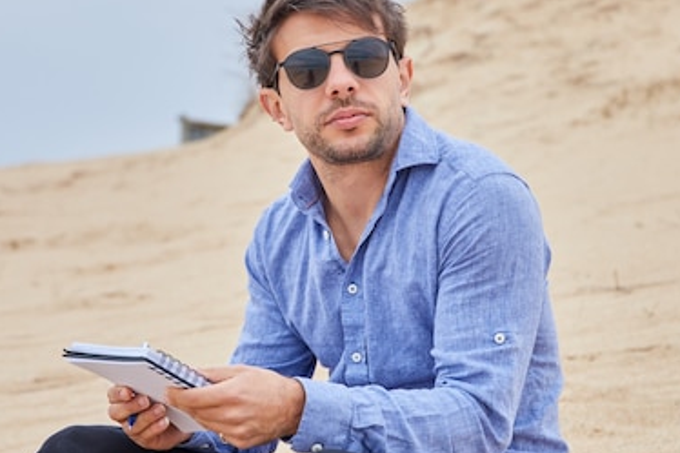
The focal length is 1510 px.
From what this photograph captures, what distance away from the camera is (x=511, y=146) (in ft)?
33.8

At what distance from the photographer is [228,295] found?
7.49m

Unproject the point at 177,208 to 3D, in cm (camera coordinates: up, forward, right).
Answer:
(13, 1092, -118)

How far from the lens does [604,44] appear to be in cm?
1164

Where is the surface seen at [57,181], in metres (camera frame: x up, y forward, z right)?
(0.40, 13.17, -2.47)

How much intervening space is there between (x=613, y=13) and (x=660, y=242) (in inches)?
216

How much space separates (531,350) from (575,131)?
24.5 ft

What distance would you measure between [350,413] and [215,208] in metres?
7.99

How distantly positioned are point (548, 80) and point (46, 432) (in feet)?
23.0

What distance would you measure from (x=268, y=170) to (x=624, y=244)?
4826mm

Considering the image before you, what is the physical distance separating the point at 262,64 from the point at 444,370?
0.84 meters

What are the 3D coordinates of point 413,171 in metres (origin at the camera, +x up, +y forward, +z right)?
(0.11, 2.94, 0.14)

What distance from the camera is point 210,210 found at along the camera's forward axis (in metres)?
10.5

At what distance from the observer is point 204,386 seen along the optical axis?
2.63 meters

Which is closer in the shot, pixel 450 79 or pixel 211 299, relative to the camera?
pixel 211 299

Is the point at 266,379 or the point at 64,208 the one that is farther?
the point at 64,208

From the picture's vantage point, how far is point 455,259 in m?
2.76

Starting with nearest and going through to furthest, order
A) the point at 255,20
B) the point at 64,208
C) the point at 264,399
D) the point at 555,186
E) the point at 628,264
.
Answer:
the point at 264,399 < the point at 255,20 < the point at 628,264 < the point at 555,186 < the point at 64,208

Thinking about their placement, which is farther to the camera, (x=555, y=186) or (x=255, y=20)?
(x=555, y=186)

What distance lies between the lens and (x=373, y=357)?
2908 millimetres

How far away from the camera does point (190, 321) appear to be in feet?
22.7

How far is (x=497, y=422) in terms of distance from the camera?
8.75 feet

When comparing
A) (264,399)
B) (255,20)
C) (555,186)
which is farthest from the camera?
(555,186)
